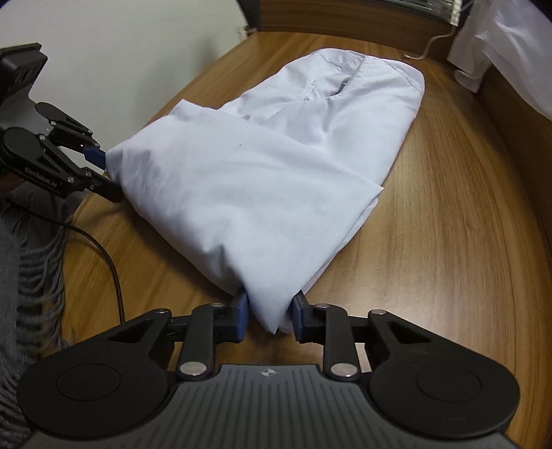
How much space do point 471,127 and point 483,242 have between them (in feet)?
0.79

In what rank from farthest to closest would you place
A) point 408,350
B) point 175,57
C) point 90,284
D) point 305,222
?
point 175,57, point 90,284, point 305,222, point 408,350

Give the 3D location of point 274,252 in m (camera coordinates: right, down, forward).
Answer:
(0.004, 0.009, 0.147)

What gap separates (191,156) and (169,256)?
84 mm

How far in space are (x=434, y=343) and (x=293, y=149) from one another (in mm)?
154

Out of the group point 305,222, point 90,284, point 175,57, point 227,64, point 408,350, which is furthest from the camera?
point 175,57

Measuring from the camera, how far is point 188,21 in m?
1.37

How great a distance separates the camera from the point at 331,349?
0.229 feet

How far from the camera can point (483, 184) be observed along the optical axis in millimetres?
241

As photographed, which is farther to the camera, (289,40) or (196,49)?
(196,49)

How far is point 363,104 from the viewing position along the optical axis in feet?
0.79

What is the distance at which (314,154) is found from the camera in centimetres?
17.9

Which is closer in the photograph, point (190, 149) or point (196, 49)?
point (190, 149)

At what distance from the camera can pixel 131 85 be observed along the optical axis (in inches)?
47.37

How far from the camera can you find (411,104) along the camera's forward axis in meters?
0.26

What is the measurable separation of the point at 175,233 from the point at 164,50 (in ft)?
5.92

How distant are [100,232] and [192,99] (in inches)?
10.62

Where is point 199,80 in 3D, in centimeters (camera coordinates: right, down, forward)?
(-12.6, -29.6, 41.8)

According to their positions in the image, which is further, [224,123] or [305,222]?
[224,123]

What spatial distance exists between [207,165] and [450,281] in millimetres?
225

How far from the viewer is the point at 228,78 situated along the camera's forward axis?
1.335 ft

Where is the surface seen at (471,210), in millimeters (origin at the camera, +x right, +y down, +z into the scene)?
(230, -29, 224)

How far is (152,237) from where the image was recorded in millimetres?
218
